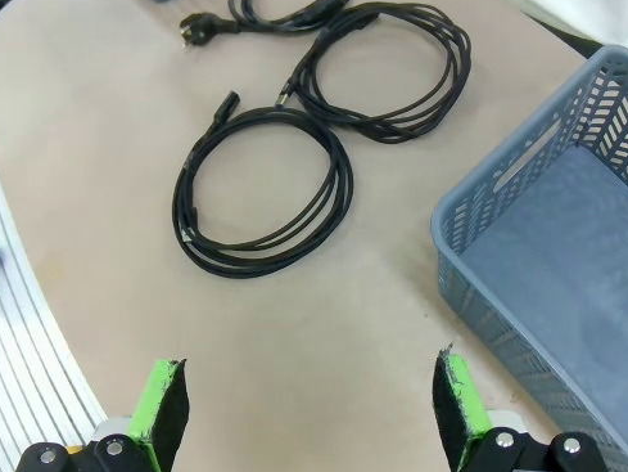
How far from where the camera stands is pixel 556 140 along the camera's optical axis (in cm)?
32.6

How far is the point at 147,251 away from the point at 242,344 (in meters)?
0.134

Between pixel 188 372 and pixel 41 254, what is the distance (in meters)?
0.228

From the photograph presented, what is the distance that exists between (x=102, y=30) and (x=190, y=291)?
417mm

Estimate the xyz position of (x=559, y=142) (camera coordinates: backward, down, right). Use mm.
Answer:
(-334, -76, 198)

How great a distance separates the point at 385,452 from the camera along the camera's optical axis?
0.330 m

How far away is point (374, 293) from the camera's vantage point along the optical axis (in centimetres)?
37.4

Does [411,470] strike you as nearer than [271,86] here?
Yes

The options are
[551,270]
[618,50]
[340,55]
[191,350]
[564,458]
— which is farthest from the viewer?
[340,55]

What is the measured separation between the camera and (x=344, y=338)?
36.6 cm

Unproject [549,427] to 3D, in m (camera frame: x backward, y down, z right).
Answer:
(-0.311, 0.150, 0.185)

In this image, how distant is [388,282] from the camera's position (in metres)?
0.375

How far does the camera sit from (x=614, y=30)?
0.382 meters

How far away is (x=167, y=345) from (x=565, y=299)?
0.343 meters

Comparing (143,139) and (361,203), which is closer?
(361,203)

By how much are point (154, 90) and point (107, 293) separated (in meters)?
0.237

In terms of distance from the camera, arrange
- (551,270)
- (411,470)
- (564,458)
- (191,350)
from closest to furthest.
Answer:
1. (564,458)
2. (411,470)
3. (551,270)
4. (191,350)

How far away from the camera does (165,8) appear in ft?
1.800

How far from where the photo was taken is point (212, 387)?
37.1 centimetres

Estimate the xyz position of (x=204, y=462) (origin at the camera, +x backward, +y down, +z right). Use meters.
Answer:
(-0.350, 0.189, -0.092)

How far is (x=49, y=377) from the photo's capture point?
556mm

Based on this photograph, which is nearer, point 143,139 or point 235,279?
point 235,279

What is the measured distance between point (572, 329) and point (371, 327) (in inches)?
6.55
